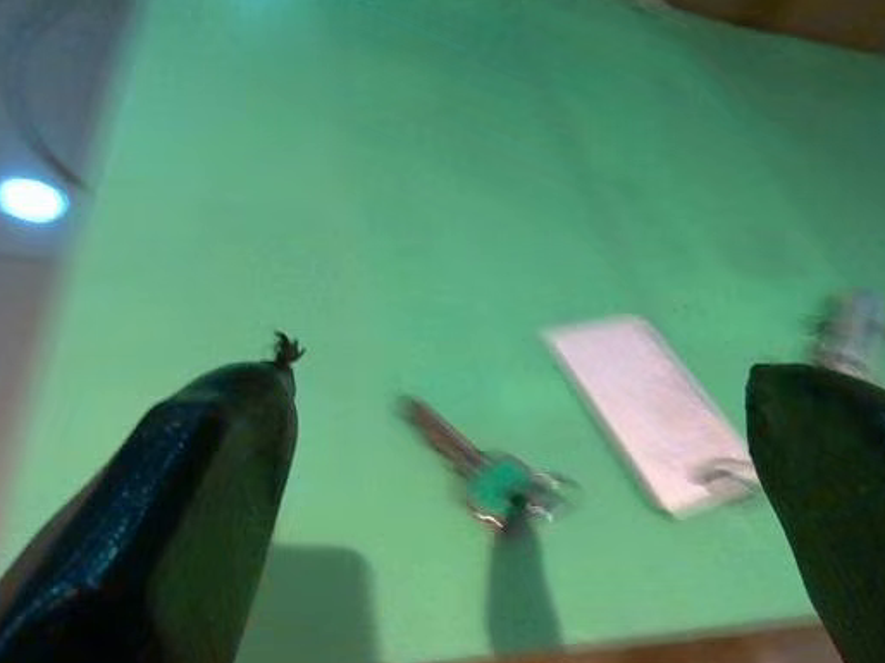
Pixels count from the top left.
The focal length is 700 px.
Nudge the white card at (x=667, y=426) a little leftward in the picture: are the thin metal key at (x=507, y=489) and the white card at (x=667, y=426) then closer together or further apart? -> closer together
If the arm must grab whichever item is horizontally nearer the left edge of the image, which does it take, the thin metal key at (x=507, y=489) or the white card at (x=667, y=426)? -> the thin metal key
